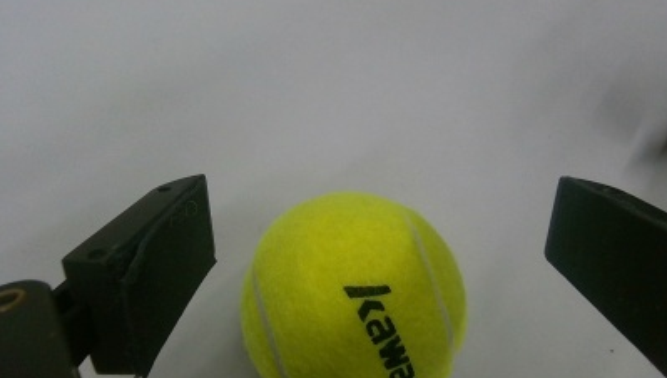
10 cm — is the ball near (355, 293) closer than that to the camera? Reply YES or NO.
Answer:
YES
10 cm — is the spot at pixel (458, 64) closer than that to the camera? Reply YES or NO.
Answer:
NO
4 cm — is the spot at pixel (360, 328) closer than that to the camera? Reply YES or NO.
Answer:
NO
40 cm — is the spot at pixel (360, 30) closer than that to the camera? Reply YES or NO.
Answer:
YES
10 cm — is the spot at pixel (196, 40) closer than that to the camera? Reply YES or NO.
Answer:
NO
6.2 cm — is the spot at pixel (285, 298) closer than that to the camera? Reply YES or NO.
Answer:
NO
